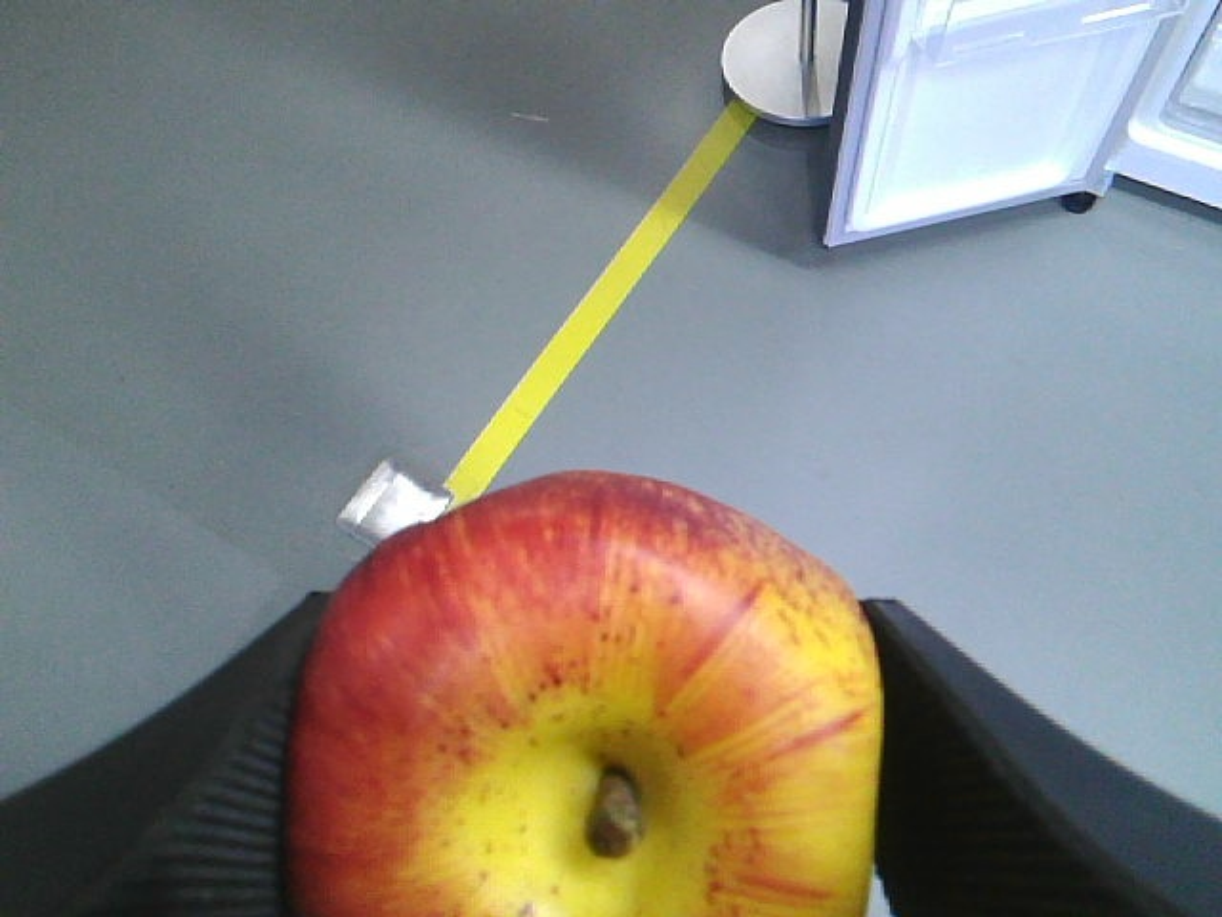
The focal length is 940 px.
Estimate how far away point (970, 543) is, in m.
1.14
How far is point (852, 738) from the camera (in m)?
0.10
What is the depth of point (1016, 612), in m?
1.09
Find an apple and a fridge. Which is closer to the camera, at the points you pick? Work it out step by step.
Apple: at (587, 698), depth ≈ 9.9 cm
Fridge: at (978, 106), depth ≈ 112.4 cm
Depths: 9.9 < 112.4
Answer: apple
